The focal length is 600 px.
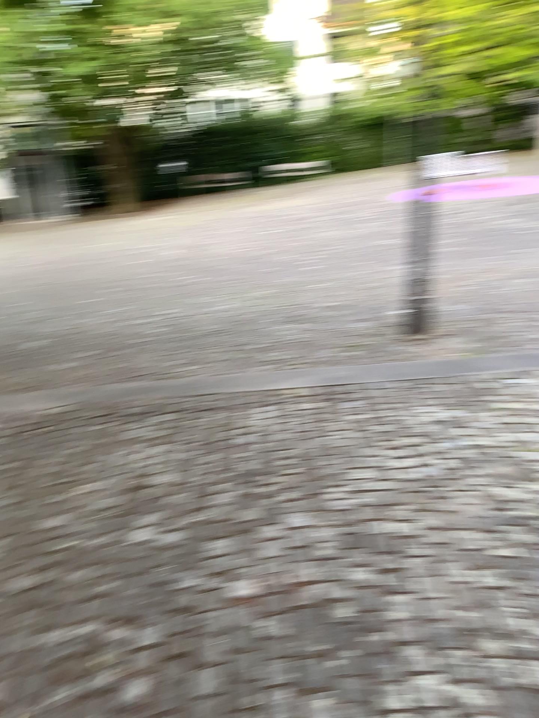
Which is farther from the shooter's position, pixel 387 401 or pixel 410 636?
pixel 387 401

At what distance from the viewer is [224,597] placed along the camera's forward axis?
2.09 meters

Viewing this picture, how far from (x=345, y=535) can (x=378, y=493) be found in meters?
0.34

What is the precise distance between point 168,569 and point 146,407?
1.70m

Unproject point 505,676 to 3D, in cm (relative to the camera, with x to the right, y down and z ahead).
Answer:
(66, 90, 169)

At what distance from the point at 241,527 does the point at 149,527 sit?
0.40 m

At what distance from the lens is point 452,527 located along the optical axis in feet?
7.76

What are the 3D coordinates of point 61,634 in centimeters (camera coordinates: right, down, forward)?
(-69, 92, 198)

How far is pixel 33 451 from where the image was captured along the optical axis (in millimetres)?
3303

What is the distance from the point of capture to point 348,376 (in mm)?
4141

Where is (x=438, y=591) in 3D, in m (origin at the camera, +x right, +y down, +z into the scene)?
(0.57, 0.80, 2.04)

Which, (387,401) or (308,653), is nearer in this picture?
(308,653)

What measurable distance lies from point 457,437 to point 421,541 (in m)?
0.91

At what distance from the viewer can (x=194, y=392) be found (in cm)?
404

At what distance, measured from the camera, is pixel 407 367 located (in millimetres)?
4188

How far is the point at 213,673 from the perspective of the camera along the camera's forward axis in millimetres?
1773

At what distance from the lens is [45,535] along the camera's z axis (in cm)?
252

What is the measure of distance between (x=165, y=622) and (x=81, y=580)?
1.41 ft

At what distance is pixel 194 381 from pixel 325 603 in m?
2.46

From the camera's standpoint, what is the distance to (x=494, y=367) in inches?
156
